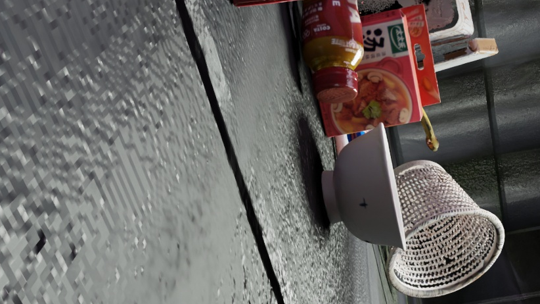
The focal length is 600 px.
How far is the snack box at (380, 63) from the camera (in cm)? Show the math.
Opposite edges: (319, 103), (437, 81)
Physical span ≈ 12.5 cm
Apparent span = √((437 - 319)² + (103 - 81)²) = 120 px
Distance from the camera = focal length · physical span / apparent span = 600 · 12.5 / 120 = 62.5 cm
